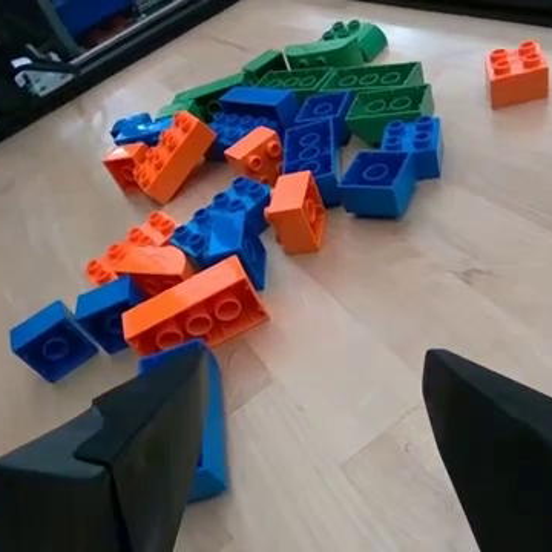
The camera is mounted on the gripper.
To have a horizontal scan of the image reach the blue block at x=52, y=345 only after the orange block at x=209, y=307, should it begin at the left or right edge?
Right.

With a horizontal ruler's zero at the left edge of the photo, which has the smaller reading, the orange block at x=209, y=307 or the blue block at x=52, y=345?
The blue block.

